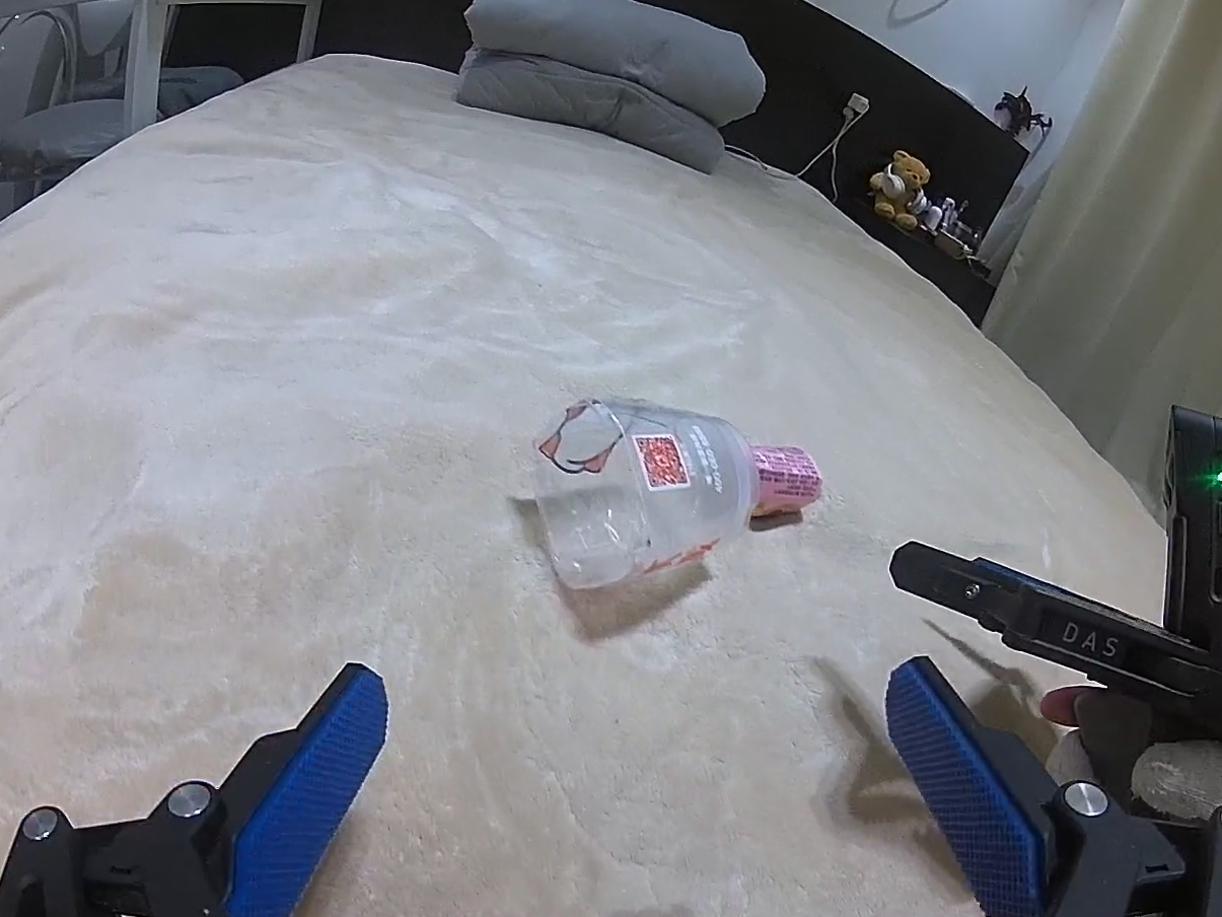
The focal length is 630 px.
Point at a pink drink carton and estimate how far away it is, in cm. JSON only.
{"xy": [785, 478], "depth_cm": 31.5}
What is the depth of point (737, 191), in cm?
118.3
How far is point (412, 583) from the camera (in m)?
0.212
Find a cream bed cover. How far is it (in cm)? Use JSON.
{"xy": [232, 430], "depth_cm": 22.6}
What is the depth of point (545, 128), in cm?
106.4
